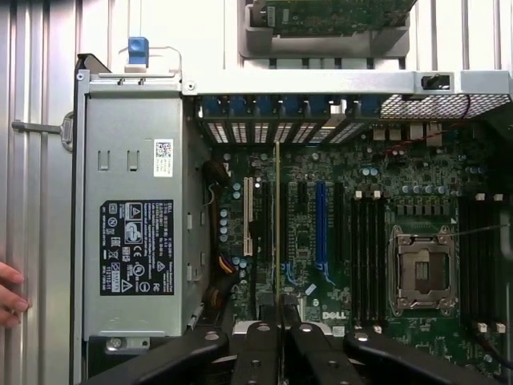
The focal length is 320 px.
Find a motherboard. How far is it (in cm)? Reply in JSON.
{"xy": [369, 222], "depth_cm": 35.6}
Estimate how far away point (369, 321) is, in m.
0.35
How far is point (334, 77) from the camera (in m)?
0.21
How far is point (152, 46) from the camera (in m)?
0.38
